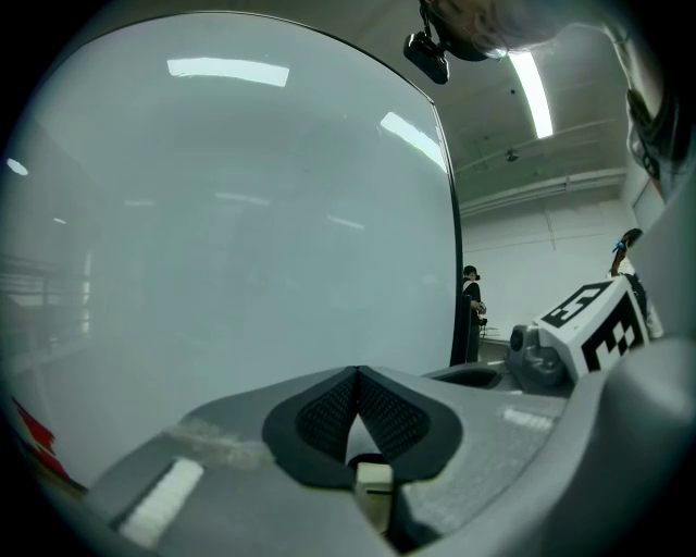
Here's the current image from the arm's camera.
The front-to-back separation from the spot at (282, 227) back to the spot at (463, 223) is 267.0 cm.
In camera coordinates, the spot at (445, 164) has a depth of 25.2 cm.
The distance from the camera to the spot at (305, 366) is 12.9 cm.
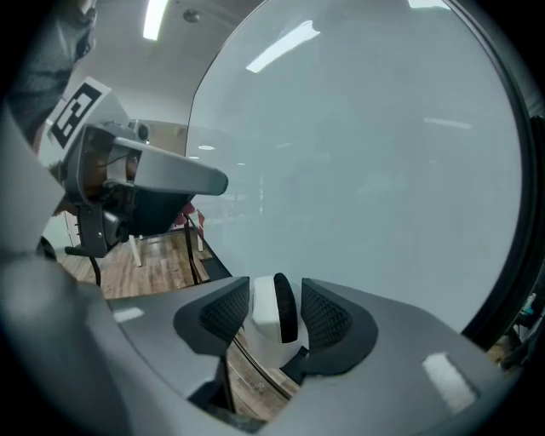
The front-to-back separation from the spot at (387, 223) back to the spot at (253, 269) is 14.0 cm.
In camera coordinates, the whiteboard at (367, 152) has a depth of 8.0 cm.
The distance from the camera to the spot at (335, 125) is 9.3 cm.
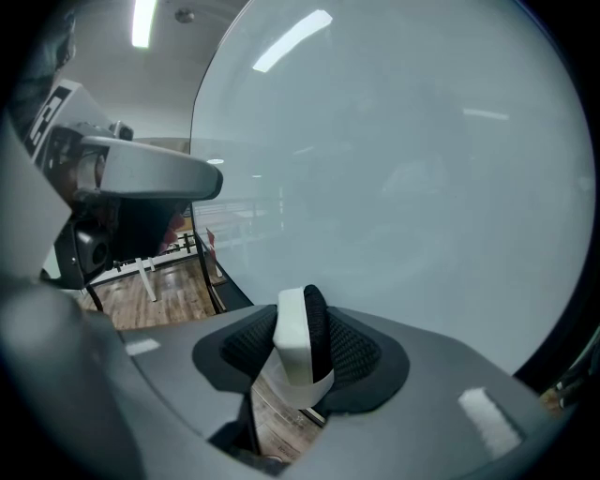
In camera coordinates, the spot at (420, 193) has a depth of 6.0 cm.
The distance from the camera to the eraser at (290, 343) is 8.5 cm.
